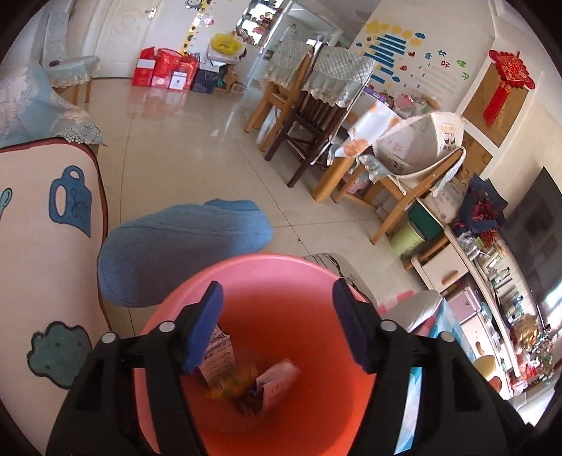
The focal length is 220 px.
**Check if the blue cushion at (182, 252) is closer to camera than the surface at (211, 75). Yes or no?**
Yes.

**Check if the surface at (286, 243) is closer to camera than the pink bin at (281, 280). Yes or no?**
No.

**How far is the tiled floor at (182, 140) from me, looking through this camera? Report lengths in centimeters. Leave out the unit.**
125

